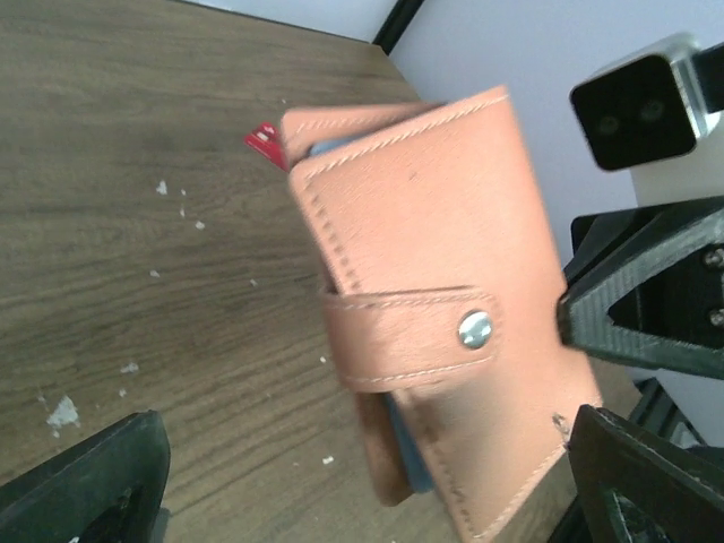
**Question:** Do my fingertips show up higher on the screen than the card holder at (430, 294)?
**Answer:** No.

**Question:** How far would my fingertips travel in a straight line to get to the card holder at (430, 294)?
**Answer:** 3.5 centimeters, roughly.

